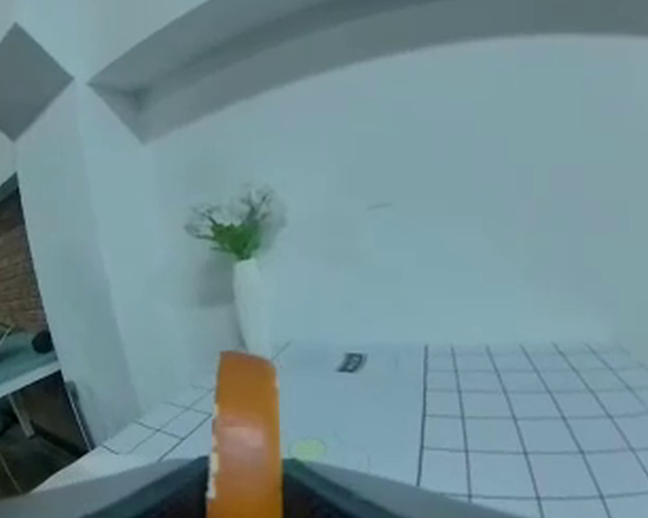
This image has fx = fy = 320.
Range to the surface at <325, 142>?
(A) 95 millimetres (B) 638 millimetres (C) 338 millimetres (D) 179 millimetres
B
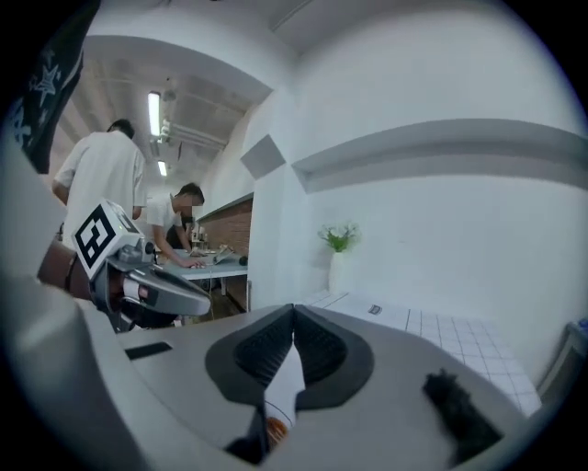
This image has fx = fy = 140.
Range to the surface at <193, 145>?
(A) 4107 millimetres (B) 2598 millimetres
B
